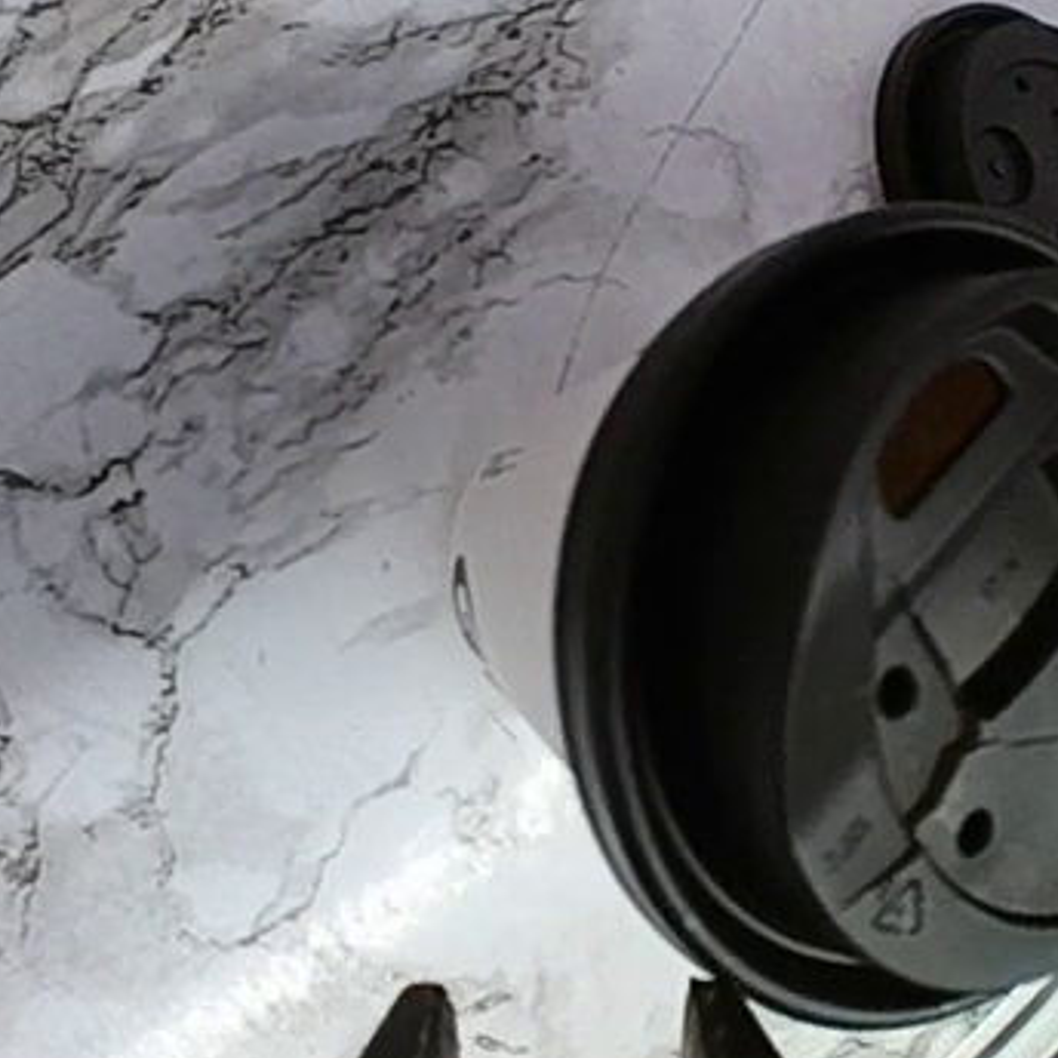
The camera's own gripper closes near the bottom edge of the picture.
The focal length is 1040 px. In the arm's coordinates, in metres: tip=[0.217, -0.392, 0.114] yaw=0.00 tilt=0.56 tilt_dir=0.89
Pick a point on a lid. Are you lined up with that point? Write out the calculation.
Lid: pixel (1004, 112)
Going straight down, the gripper lands at: (370, 767)
Offset right in the image ≈ 0.144 m
Offset up in the image ≈ 0.139 m
Image right, in the arm's axes = (cos(yaw), sin(yaw)) = (cos(0.00), sin(0.00)) = (1.000, 0.000)
Image up, in the arm's axes = (-sin(yaw), cos(yaw)) = (0.000, 1.000)
Move = offset right * image right + offset up * image up = 0.144 * (1.000, 0.000) + 0.139 * (0.000, 1.000) = (0.144, 0.139) m
Target = tip + move = (0.217, -0.392) + (0.144, 0.139) = (0.361, -0.253) m
Length of the move = sqrt(0.144^2 + 0.139^2) = 0.200 m
Lined up (within 0.02 m)? 0.200 >= 0.02, so no
